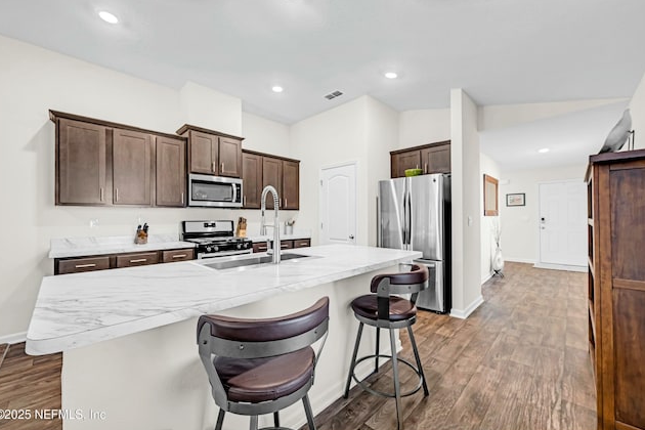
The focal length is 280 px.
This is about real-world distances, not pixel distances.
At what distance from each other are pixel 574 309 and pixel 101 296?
496 cm

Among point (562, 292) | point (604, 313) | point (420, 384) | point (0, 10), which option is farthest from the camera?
point (562, 292)

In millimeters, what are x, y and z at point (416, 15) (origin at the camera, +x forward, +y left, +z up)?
(2206, -742, 1584)

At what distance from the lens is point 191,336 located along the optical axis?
1.22 m

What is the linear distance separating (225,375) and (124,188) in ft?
9.94

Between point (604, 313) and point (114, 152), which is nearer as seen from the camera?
point (604, 313)

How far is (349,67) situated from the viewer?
312cm

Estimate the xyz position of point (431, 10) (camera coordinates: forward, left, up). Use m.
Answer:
(2.14, -0.84, 1.57)

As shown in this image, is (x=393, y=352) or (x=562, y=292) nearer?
(x=393, y=352)

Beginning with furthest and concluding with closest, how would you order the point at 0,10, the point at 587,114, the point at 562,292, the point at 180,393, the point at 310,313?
the point at 562,292
the point at 587,114
the point at 0,10
the point at 180,393
the point at 310,313

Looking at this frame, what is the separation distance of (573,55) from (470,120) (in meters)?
1.25

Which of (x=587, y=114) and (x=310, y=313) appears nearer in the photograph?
(x=310, y=313)

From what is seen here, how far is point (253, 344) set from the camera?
88cm

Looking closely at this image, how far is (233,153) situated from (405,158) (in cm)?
257

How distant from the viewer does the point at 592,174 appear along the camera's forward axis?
61.8 inches

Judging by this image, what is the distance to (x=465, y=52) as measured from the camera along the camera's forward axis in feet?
8.72

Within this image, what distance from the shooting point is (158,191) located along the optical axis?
3412 millimetres

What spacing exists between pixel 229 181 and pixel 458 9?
125 inches

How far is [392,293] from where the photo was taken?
1657 mm

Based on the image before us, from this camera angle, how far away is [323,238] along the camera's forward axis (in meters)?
4.61

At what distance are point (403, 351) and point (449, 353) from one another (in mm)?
414

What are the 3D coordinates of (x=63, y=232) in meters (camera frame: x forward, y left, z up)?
(3.01, 2.83, -0.20)

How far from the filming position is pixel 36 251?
9.37ft
